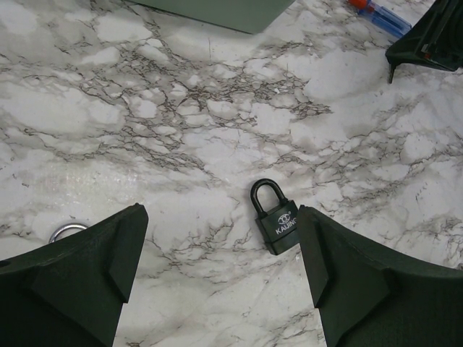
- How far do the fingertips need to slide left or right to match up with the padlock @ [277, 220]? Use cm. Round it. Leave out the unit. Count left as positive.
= -6
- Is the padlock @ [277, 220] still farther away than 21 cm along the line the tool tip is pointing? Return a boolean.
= False
